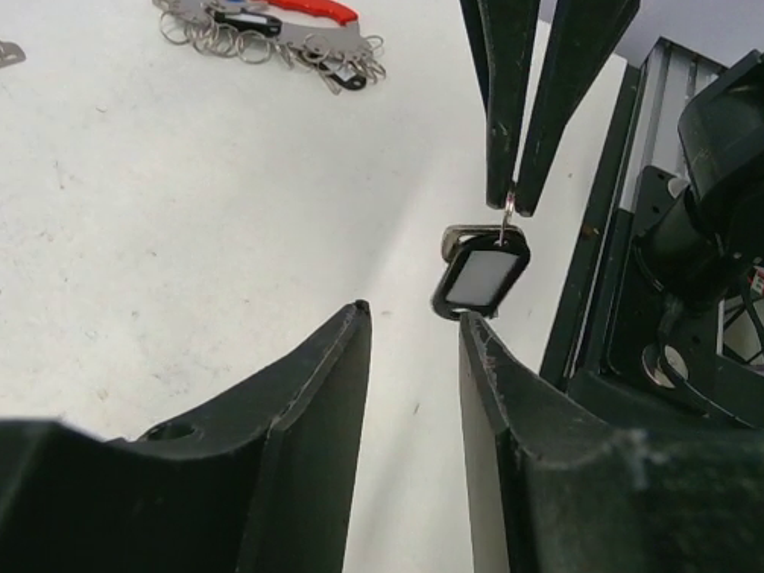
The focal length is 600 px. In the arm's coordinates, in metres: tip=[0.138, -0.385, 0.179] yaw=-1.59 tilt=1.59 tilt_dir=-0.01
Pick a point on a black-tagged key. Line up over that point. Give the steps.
Black-tagged key: pixel (486, 268)
Spot straight below the gripper: (329, 513)
Gap right in the picture ~ 0.022 m
Gap up in the picture ~ 0.026 m
Picture right, in the arm's axes = (cos(yaw), sin(yaw)) = (cos(-1.59), sin(-1.59)) = (-0.019, -1.000)
Picture up, in the arm's axes = (-sin(yaw), cos(yaw)) = (1.000, -0.019)
Move = gap right * picture right + gap up * picture up = 0.022 * (-0.019, -1.000) + 0.026 * (1.000, -0.019) = (0.026, -0.022) m
Goal = tip + move = (0.138, -0.385) + (0.026, -0.022) = (0.164, -0.407) m
Distance to move = sqrt(0.026**2 + (-0.022)**2) = 0.034 m
Lined up before moving (within 0.02 m)? 0.034 >= 0.02, so no
